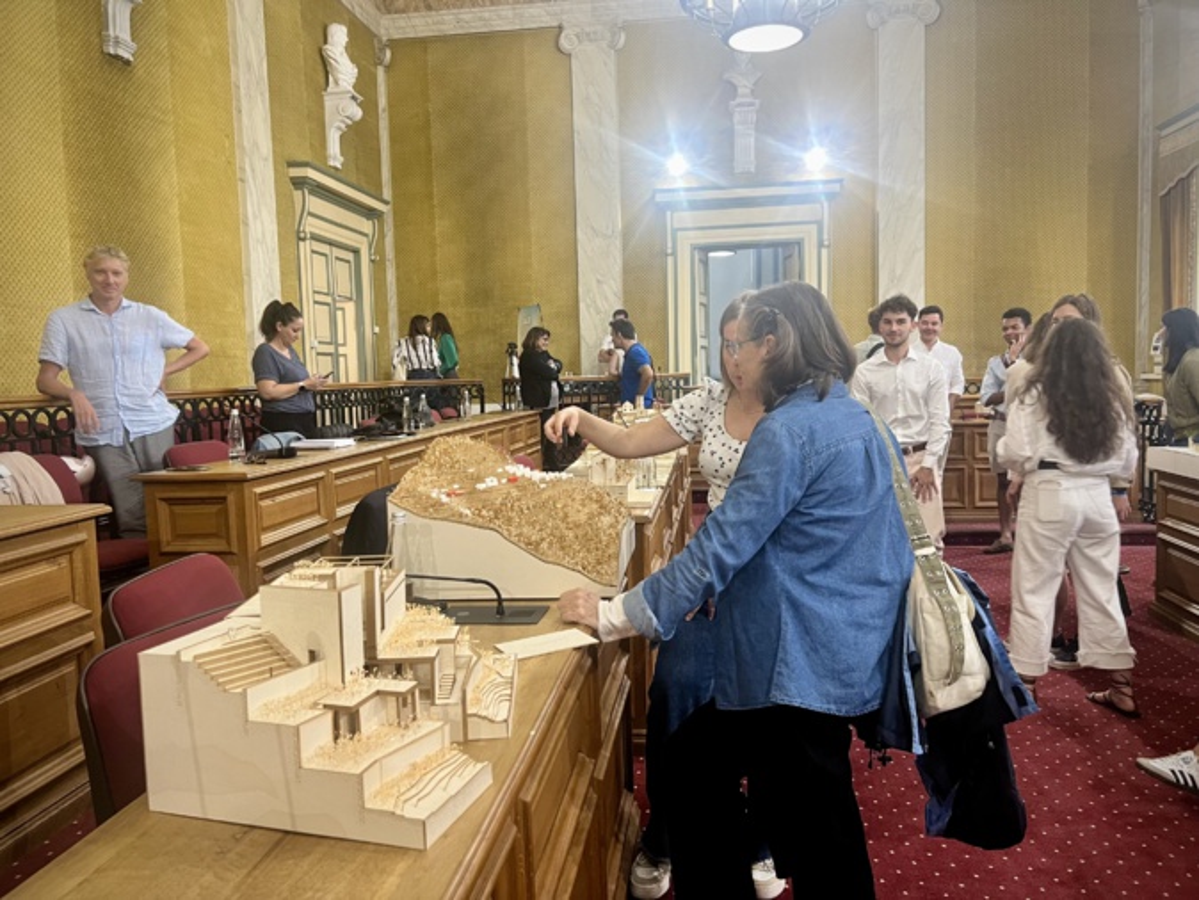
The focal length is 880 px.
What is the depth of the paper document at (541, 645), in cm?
152.1
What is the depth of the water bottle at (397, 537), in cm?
185.4
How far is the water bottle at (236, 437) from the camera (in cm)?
414.8
